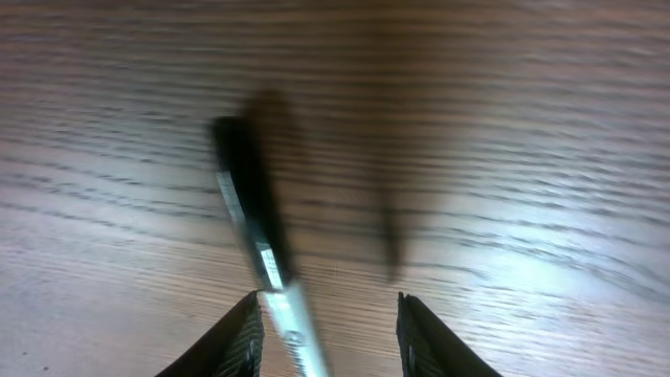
Point (98,256) has a depth from the camera of 130 mm.
The straight-line distance between point (134,217) and point (98,256) is 31 mm.
When point (134,217) and point (338,61) are compared by camera distance, the farther is point (134,217).
The distance from the camera to point (23,310) comes out to 160 mm.
